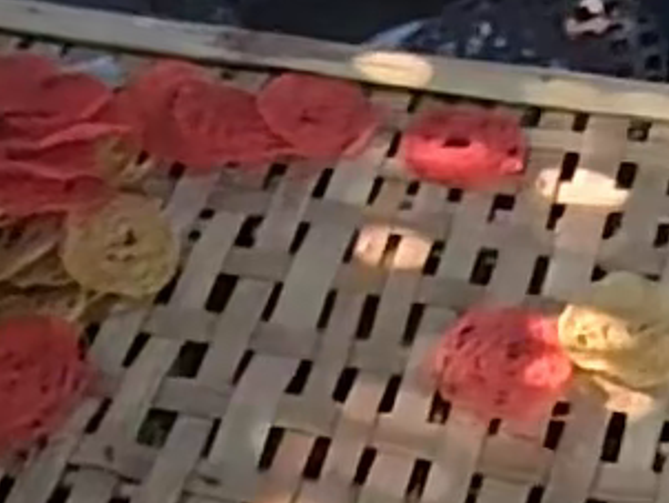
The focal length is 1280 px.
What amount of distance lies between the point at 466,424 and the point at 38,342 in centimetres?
21.1

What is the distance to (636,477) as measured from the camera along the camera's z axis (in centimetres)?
56.9

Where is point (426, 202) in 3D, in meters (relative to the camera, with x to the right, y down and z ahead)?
(0.049, -0.026, 0.686)

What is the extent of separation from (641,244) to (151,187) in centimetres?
26.6

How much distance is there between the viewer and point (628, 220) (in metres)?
0.668

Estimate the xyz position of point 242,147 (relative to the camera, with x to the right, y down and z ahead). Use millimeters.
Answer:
(-48, -56, 696)

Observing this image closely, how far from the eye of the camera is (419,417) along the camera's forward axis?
1.959 feet

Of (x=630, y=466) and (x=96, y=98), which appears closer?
(x=630, y=466)

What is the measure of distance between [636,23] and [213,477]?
151.8 centimetres

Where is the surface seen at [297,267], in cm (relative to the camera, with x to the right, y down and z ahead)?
(-1.8, 0.8, 66.6)

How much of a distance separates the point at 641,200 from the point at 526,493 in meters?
0.191

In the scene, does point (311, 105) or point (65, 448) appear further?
point (311, 105)

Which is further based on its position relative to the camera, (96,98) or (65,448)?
(96,98)

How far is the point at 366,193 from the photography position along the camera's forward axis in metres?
0.692

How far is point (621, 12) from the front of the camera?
1968 mm

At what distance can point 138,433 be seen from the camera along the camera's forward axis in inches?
23.93

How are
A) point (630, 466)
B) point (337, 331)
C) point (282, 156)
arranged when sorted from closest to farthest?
1. point (630, 466)
2. point (337, 331)
3. point (282, 156)

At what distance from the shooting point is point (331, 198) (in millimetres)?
694

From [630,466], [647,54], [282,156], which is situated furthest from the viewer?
[647,54]

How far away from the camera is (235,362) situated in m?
0.632

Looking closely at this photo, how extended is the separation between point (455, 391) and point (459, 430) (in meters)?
0.021

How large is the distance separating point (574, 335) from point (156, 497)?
0.684ft

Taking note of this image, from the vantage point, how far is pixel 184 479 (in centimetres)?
58.9
